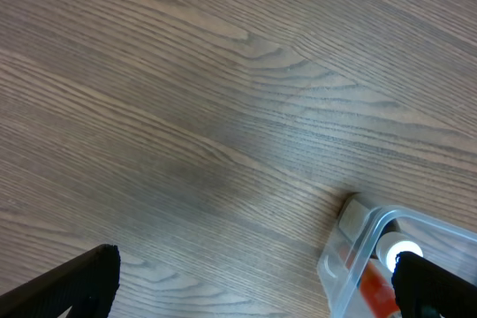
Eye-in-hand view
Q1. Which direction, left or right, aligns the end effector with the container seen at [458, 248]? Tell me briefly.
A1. From what I can see, right.

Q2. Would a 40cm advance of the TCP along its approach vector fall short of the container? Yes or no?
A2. No

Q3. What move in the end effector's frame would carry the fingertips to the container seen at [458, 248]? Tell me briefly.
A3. You'd move 24.8cm right, 17.9cm down and 19.6cm forward.

